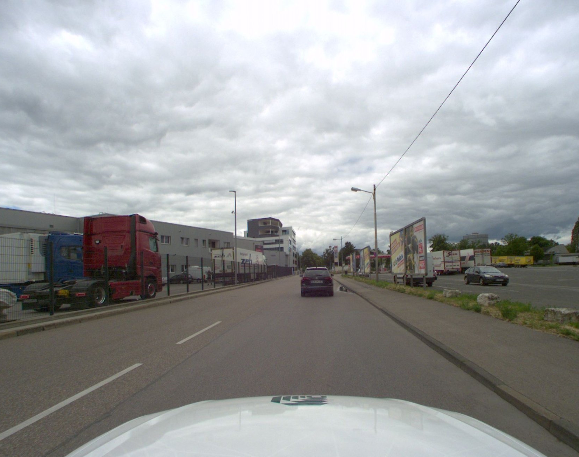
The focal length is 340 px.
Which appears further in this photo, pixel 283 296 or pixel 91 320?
pixel 283 296

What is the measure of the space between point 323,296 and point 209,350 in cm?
1205

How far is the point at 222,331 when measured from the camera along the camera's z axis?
8358mm

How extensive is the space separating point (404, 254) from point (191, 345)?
15793 mm

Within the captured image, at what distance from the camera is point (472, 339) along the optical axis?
20.0 feet

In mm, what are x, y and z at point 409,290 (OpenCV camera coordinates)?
(6216, 3190, 17311)

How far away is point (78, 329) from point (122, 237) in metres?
7.41

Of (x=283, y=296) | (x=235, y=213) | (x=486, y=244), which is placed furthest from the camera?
(x=486, y=244)

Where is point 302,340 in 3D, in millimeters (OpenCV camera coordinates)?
(268, 2352, 7027)

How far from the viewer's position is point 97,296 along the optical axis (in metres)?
12.6

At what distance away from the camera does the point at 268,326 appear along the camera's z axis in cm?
895

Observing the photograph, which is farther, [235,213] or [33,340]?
[235,213]

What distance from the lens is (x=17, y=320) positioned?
8.60 meters

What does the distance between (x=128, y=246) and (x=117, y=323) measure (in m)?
6.18

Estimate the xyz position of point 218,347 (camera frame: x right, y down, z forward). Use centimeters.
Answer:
(-140, 232, 652)

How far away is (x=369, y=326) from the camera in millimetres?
8692

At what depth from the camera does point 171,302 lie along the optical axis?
52.1 ft

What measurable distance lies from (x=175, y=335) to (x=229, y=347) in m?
2.08

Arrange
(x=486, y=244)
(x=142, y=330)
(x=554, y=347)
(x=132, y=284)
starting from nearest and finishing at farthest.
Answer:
(x=554, y=347)
(x=142, y=330)
(x=132, y=284)
(x=486, y=244)

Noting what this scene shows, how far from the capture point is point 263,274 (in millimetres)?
44952

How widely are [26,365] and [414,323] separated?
7928 mm

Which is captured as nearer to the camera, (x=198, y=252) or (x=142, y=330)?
(x=142, y=330)

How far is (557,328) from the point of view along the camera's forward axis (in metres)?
6.02
